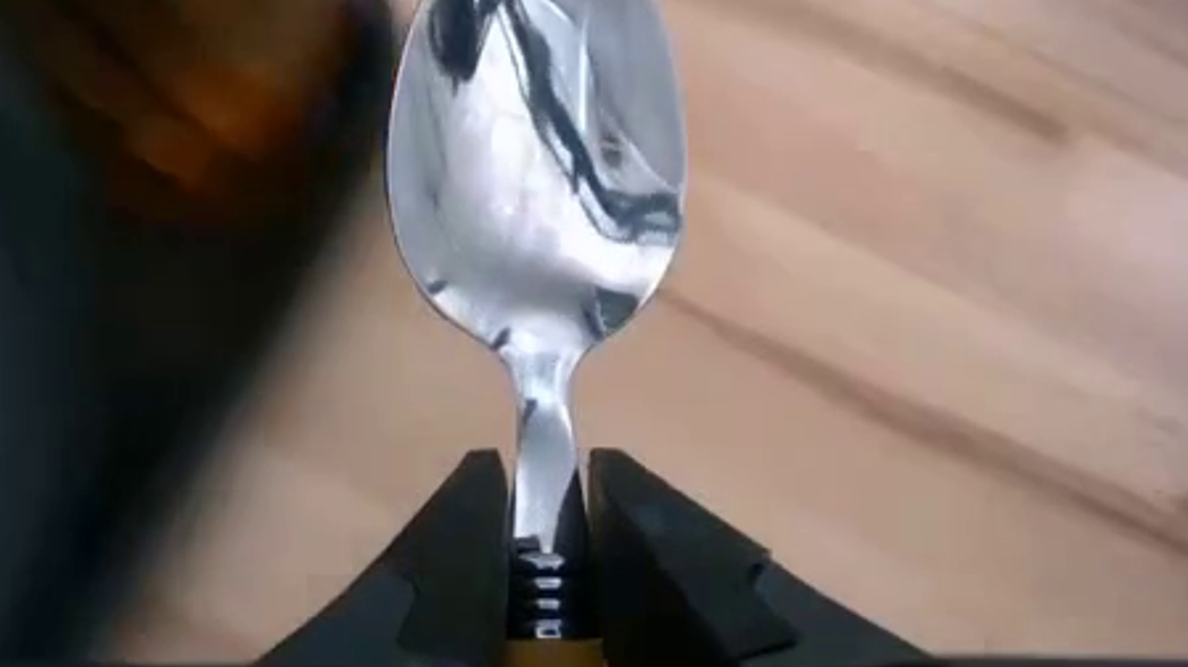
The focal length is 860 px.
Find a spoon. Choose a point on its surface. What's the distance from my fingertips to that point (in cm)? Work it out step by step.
Where the fingertips would meet: at (553, 480), depth ~ 10.9 cm
Spoon: at (538, 107), depth ~ 11.6 cm
Forward = object depth - fingertip depth = 11.6 - 10.9 = 0.7 cm
Right of the fingertips ~ -0.1 cm
Down from the fingertips ~ -4.9 cm
Total distance = sqrt(forward**2 + right**2 + down**2) = sqrt(0.7**2 + (-0.1)**2 + (-4.9)**2) = 5.0 cm
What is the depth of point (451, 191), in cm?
11.6
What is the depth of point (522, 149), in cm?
11.5
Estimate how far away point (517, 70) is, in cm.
11.6
